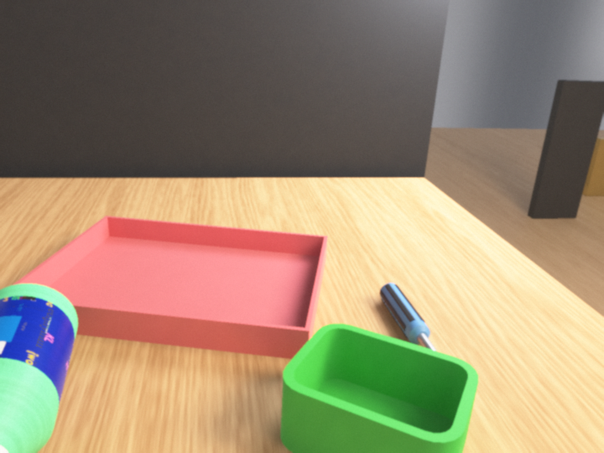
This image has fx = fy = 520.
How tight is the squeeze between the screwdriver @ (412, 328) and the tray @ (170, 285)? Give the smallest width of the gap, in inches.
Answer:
1.9
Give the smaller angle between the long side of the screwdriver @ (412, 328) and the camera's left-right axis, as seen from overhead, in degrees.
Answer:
79
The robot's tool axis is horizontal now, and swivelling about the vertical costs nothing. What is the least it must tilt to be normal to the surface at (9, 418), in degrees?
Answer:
37
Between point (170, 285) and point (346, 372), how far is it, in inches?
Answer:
6.9
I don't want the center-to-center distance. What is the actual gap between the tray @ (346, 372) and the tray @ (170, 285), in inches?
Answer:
0.8
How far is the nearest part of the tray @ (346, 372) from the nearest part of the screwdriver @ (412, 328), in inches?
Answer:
1.1
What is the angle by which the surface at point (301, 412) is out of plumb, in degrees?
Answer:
0
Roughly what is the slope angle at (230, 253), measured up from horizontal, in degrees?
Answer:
0
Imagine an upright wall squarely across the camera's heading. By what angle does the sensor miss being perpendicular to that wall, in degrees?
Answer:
68
